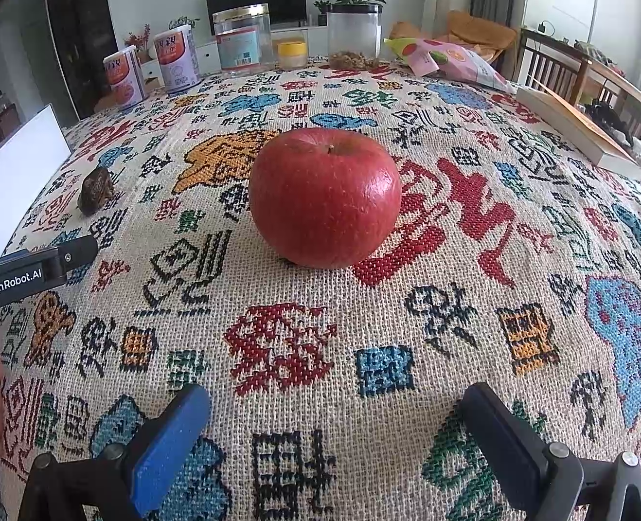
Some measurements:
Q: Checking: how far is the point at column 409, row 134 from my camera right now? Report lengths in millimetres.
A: Depth: 220 mm.
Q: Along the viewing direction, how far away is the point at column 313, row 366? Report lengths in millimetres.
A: Depth: 113 mm.
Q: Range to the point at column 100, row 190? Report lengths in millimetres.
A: About 192 mm from the camera.
